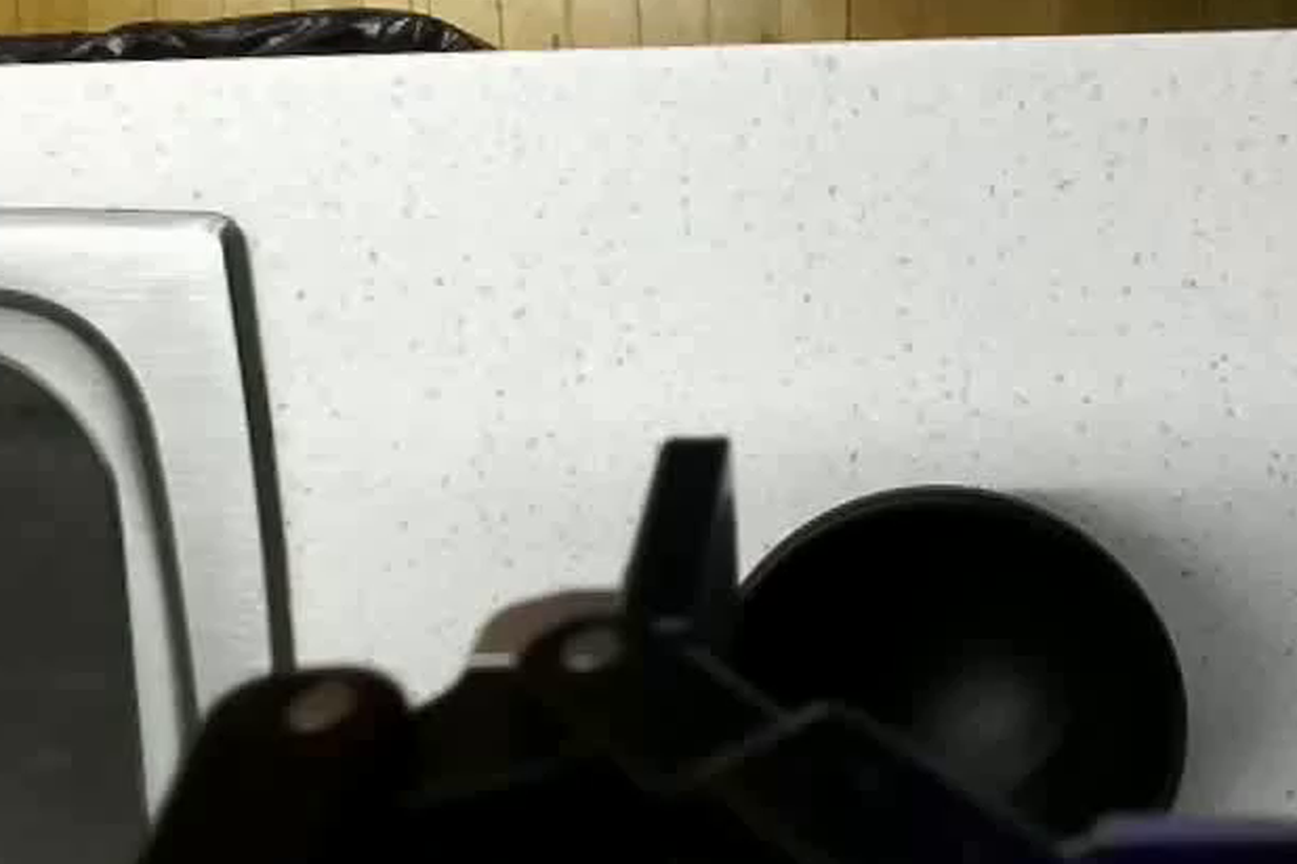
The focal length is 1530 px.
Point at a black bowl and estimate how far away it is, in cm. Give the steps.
Position in the image: (942, 612)
Endpoints: (782, 543), (1184, 736)
Size in pixels = √((1184 − 782)² + (736 − 543)²) = 446 px
Real size ≈ 11.1 cm
Depth = focal length × real size ÷ size in pixels = 1530 × 11.1 ÷ 446 = 38.1 cm
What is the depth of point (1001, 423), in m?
0.433
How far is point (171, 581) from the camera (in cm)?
45.3
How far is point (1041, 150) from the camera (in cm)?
42.2
